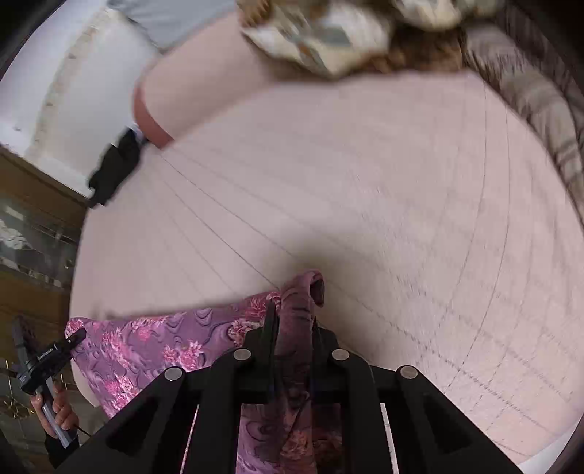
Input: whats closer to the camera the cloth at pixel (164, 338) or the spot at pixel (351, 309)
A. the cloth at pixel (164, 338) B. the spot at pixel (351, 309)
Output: B
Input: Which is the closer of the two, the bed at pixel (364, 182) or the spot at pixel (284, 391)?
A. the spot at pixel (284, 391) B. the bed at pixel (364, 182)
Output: A
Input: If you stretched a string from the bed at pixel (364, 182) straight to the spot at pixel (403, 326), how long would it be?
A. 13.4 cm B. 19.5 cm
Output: A
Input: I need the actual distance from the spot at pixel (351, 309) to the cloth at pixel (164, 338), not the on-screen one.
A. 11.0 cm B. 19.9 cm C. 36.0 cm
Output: B
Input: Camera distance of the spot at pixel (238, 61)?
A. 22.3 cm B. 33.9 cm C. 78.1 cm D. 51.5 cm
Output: B
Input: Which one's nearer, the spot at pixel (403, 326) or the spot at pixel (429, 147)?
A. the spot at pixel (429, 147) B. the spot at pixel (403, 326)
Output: B
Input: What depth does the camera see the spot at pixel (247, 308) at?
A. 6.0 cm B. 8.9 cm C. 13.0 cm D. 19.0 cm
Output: D
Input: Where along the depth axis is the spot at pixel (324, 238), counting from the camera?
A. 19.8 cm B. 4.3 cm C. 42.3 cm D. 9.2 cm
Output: A
